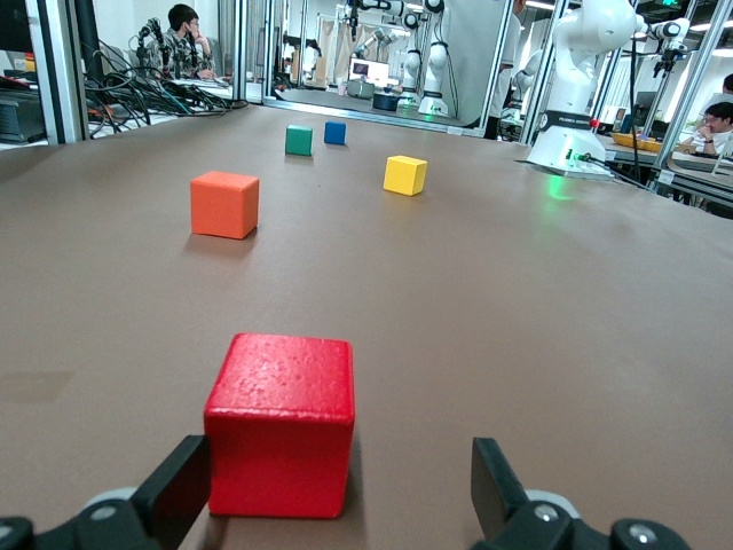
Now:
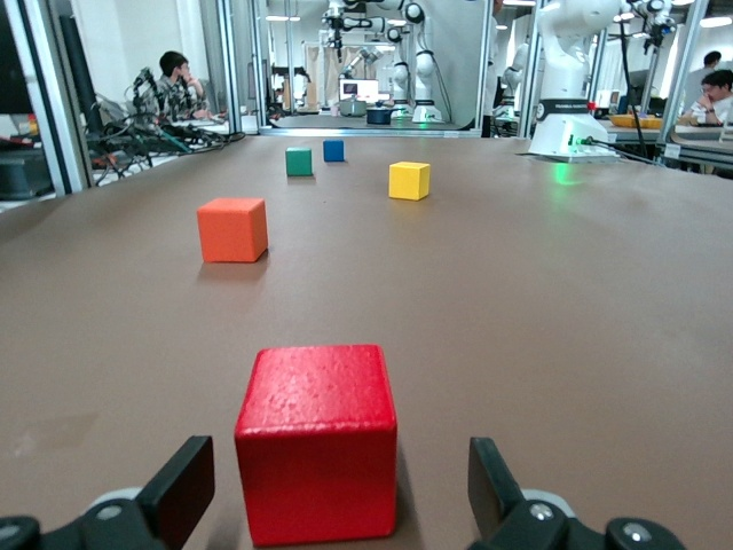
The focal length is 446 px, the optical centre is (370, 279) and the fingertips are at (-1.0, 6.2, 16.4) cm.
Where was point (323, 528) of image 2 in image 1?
[276, 505]
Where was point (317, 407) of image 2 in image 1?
[284, 395]
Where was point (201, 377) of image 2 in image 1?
[177, 349]
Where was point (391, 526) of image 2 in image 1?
[338, 510]
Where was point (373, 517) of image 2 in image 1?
[323, 500]
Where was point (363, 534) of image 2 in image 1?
[312, 514]
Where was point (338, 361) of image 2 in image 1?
[309, 353]
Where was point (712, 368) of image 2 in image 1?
[657, 397]
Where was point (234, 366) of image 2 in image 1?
[210, 341]
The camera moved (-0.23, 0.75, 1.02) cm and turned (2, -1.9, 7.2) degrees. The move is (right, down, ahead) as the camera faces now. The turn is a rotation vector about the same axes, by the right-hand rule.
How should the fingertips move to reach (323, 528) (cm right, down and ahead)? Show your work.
In image 1: (276, 505)
Lens distortion: small
Corrected for the turn = (276, 505) rotated by (-2, 1.9, -7.2) degrees = (320, 533)
Parallax in y = 533 - 528 = 5 px, too small to triangulate
Depth ~ 14.4 cm
Right of the camera = (x - centre x) * depth / focal length = (323 - 370) * 14.4 / 446 = -1.5 cm
Down from the camera = (y - centre y) * depth / focal length = (528 - 279) * 14.4 / 446 = 8.0 cm
Offset = (right, down, depth) - fingertips = (-1.5, 8.0, 14.4) - (-1.0, 6.2, 16.4) = (-0.5, 1.8, -2.0) cm
Would the fingertips close on that exact spot? maybe
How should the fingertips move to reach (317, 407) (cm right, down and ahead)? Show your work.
In image 1: (284, 395)
Lens distortion: small
Corrected for the turn = (284, 395) rotated by (-2, 1.9, -7.2) degrees = (315, 420)
Parallax in y = 420 - 407 = 13 px
Pixels from centre = 420 - 279 = 141 px
Depth = (focal length * move down - pixels from centre * move ahead) / parallax = (446 * 0.75 - 141 * 1.02) / 13 = (334.5 - 143.82) / 13 = 190.68 / 13 = 14.7 cm
Right of the camera = (x - centre x) * depth / focal length = (317 - 370) * 14.7 / 446 = -1.7 cm
Down from the camera = (y - centre y) * depth / focal length = (407 - 279) * 14.7 / 446 = 4.2 cm
Offset = (right, down, depth) - fingertips = (-1.7, 4.2, 14.7) - (-1.0, 6.2, 16.4) = (-0.7, -2.0, -1.7) cm
Would the fingertips close on that exact spot? no
